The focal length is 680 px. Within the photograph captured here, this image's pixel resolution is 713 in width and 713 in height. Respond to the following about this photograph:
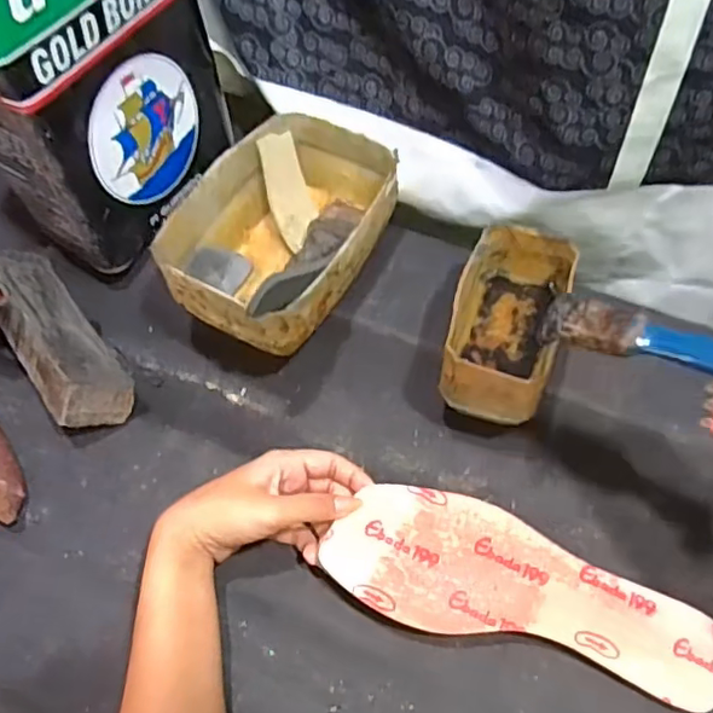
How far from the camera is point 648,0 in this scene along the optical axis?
51.9 centimetres

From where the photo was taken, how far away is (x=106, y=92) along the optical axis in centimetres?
48.9

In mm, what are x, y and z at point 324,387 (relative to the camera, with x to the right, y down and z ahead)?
(-25, 29, 543)

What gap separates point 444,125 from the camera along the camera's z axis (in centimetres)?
69.4

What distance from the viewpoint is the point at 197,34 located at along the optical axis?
0.540 m

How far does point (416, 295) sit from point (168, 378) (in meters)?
0.213

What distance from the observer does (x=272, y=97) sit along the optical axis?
0.733 metres

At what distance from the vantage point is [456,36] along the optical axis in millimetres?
627

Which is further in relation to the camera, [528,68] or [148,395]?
[528,68]

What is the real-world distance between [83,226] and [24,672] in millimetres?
320

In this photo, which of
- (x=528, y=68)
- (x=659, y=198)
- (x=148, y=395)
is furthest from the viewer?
(x=659, y=198)

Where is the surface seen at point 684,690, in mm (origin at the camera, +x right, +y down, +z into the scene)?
(190, 195, 366)

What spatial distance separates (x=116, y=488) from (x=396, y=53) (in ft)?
1.532

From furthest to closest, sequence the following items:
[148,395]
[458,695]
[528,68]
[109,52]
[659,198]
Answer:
1. [659,198]
2. [528,68]
3. [148,395]
4. [109,52]
5. [458,695]

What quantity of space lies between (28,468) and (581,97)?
518 mm

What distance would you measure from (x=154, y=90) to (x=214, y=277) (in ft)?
0.444

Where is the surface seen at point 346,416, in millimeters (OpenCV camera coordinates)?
(-8, 51, 530)

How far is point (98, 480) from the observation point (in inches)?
18.70

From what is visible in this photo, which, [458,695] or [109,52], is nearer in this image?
[458,695]

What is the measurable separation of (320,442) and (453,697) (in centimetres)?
21.1

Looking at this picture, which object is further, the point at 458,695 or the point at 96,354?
the point at 96,354

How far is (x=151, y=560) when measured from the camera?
381 millimetres

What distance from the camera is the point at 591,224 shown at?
2.312 ft
